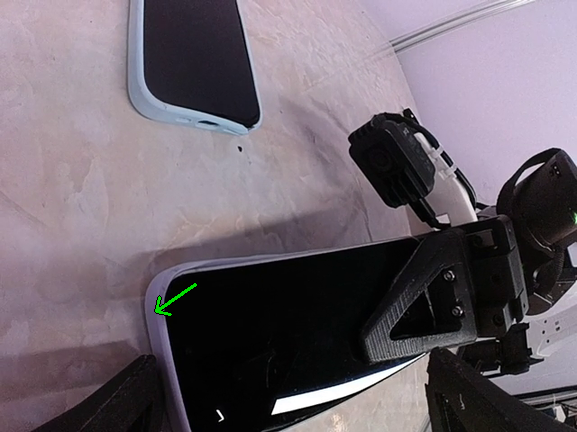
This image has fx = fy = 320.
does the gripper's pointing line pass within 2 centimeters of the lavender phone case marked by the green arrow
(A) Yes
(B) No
B
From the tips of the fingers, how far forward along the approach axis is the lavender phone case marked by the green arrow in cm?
1.1 centimeters
